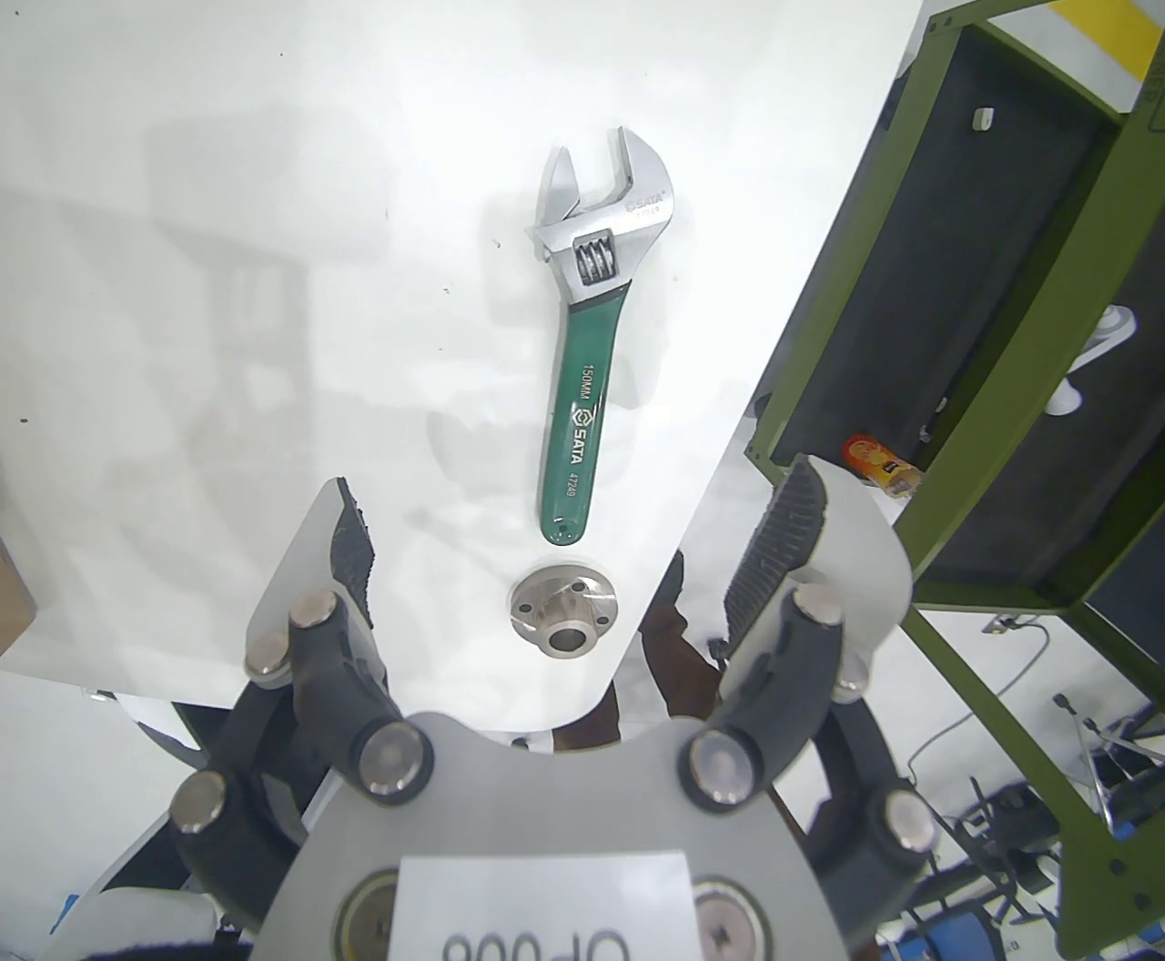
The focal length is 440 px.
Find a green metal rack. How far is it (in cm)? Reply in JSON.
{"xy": [1003, 319], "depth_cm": 68.4}
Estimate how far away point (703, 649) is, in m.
1.256
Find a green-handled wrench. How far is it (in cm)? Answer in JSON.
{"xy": [589, 362], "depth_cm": 15.3}
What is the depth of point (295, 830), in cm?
6.5
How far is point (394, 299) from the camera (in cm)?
14.6
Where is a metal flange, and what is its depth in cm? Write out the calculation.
Position in the image: (561, 612)
Edge pixels: (524, 579), (603, 636)
Span in pixels = √((603 - 524)² + (636 - 579)²) = 97 px
True span ≈ 4.7 cm
Distance from the camera = focal length · true span / span in pixels = 440 · 4.7 / 97 = 21.3 cm
